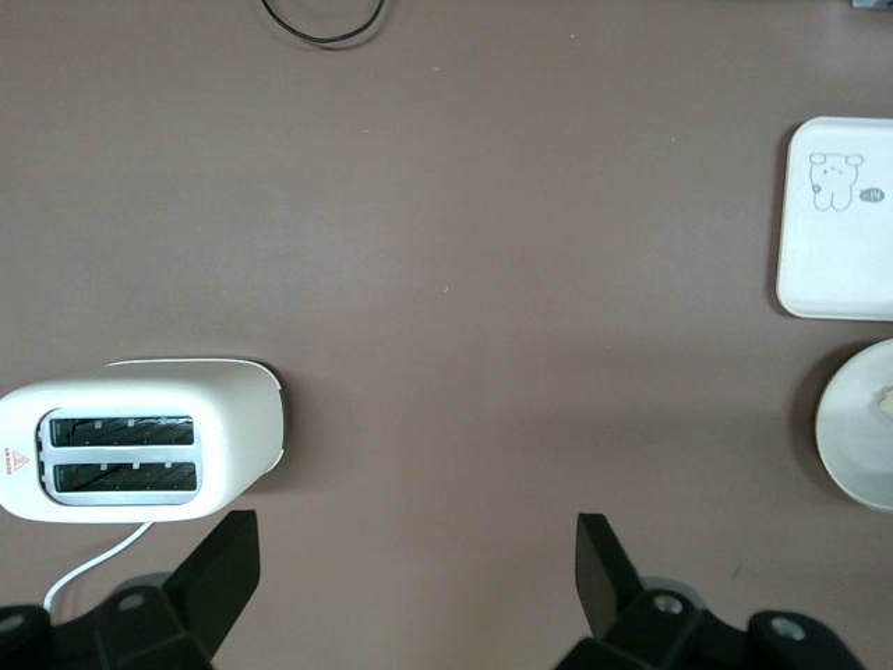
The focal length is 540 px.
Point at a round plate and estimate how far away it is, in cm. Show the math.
Location: (854, 422)
Edges: (854, 356), (854, 499)
Size in pixels = 499 - 356 = 143 px
Real size ~ 16.5 cm
Depth = focal length * real size / size in pixels = 540 * 16.5 / 143 = 62.3 cm
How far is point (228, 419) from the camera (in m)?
0.487
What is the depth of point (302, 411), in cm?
63.3
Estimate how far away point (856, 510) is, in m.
0.639
